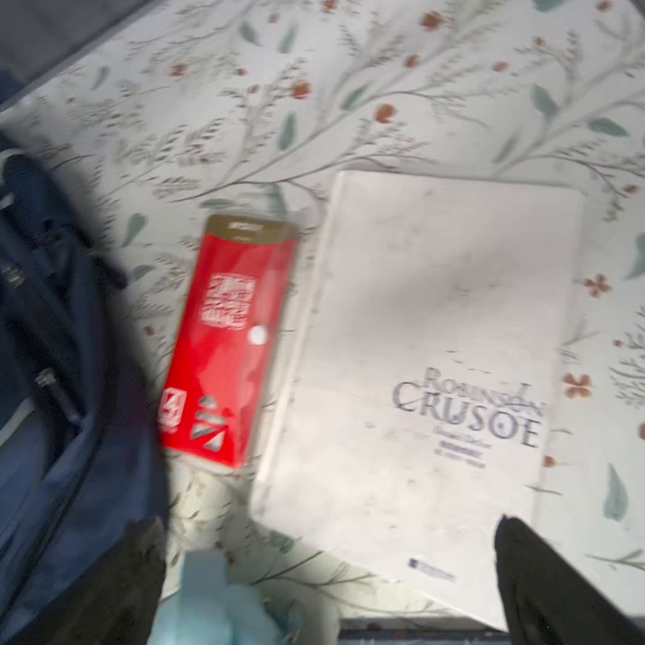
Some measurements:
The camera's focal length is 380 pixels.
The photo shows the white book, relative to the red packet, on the right.
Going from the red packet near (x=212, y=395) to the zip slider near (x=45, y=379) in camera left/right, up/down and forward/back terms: 10.4 cm left, 1.2 cm up and 1.5 cm back.
